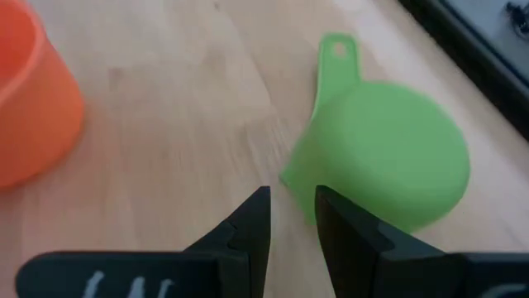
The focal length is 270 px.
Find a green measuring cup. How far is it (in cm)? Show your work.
Location: (381, 147)
Edge pixels: (311, 123), (468, 170)
Size in pixels = sqrt((468 - 311)^2 + (170 - 123)^2) = 164 px
Physical size ≈ 6.9 cm
Depth = focal length * physical size / size in pixels = 270 * 6.9 / 164 = 11.4 cm
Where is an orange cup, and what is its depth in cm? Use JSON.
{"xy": [41, 100], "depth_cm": 10.6}
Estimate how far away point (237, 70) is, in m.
0.180
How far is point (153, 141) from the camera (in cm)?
14.8
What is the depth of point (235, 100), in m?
0.168
